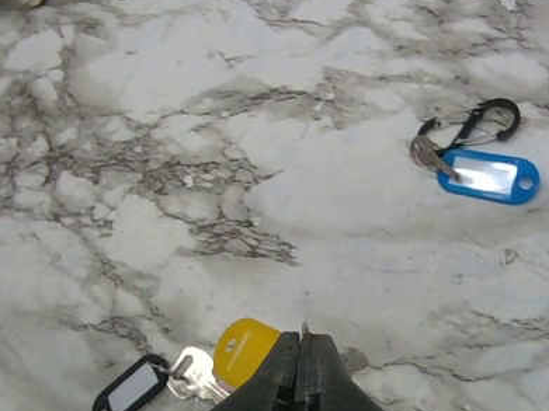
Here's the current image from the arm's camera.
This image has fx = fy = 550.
> Swinging the camera left or right: which one points it more away from the blue-tagged key at x=501, y=178?
Left
> Using a depth slice that isolates whichever of the yellow-tag key at x=246, y=342 and the black-tagged key at x=136, y=386 is nearer, would the slice contain the black-tagged key at x=136, y=386?
No
> After turning the image 90 degrees counterclockwise, is the black-tagged key at x=136, y=386 below or above the yellow-tag key at x=246, y=342?
Below
> Dragging both straight at the camera, does the yellow-tag key at x=246, y=342 reach it before the black-tagged key at x=136, y=386?
Yes
> Which horizontal direction in the camera image points from the yellow-tag key at x=246, y=342 toward the blue-tagged key at x=501, y=178: left or right?
Right
